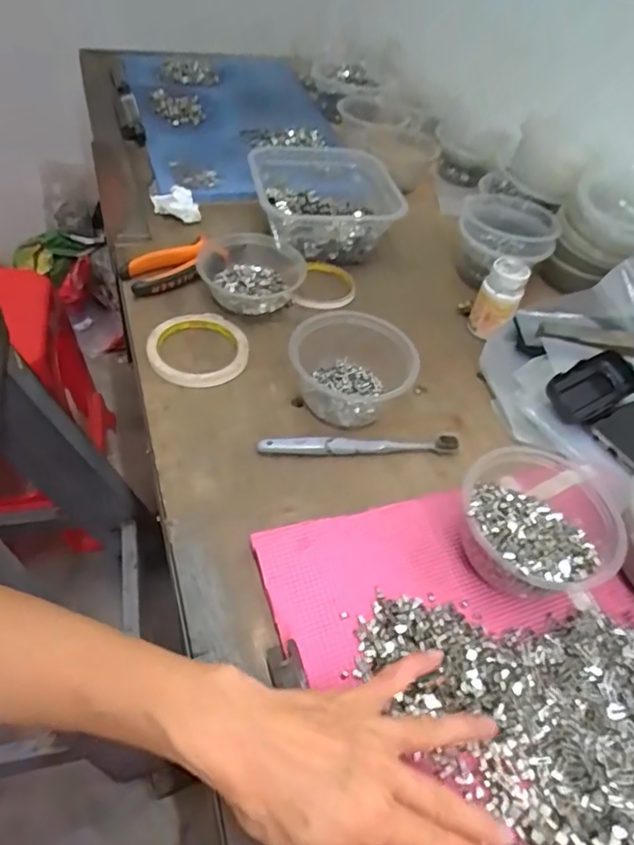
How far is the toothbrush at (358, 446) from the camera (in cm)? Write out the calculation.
Edge pixels: (257, 447), (459, 445)
True size across the line of sight ≈ 18.0 cm
Apparent size = √((459 - 257)² + (447 - 445)²) = 202 px
Focal length ≈ 570 px
Distance = focal length · true size / apparent size = 570 · 18.0 / 202 = 50.8 cm
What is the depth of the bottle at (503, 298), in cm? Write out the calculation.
Edge pixels: (516, 258), (480, 339)
True size across the line of sight ≈ 9.7 cm
Apparent size = √((516 - 480)² + (339 - 258)²) = 89 px
Distance = focal length · true size / apparent size = 570 · 9.7 / 89 = 62.1 cm
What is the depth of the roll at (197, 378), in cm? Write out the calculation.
Edge pixels: (145, 350), (249, 350)
True size across the line of sight ≈ 10.3 cm
Apparent size = 249 - 145 = 104 px
Distance = focal length · true size / apparent size = 570 · 10.3 / 104 = 56.5 cm
